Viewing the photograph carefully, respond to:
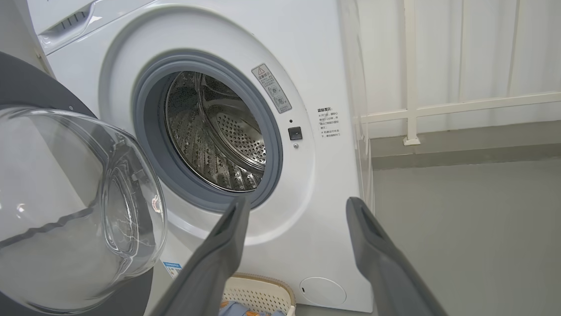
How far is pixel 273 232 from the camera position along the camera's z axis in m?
0.521

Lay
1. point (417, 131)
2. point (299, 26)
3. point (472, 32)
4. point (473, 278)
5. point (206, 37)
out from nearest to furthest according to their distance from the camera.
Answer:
point (299, 26) < point (206, 37) < point (473, 278) < point (472, 32) < point (417, 131)

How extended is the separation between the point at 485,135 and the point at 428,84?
0.352 metres

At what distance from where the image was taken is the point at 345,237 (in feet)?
1.477

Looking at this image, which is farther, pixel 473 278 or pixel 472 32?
pixel 472 32

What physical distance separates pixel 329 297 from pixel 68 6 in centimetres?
76.9

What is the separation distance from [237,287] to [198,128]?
0.479 meters

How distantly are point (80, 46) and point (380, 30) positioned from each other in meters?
0.991

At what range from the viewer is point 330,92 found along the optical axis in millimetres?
346

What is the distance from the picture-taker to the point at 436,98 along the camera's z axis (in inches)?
40.65

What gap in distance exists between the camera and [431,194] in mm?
896

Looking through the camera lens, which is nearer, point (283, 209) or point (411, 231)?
point (283, 209)

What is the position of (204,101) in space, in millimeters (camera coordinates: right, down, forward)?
(-243, -178, 794)

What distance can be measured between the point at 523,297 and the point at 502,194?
1.429 feet

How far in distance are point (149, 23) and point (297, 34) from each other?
0.256 metres

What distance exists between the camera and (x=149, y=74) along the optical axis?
45.3 centimetres

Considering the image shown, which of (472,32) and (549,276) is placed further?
(472,32)

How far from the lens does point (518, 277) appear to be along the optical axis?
524 mm

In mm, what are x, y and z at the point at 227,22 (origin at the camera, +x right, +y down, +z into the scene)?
(-77, -196, 360)

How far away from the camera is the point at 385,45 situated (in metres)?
1.001

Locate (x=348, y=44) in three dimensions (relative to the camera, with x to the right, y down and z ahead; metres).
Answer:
(0.094, -0.157, 0.337)

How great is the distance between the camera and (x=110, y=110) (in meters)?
0.524

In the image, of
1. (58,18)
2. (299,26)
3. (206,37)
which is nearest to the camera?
(299,26)
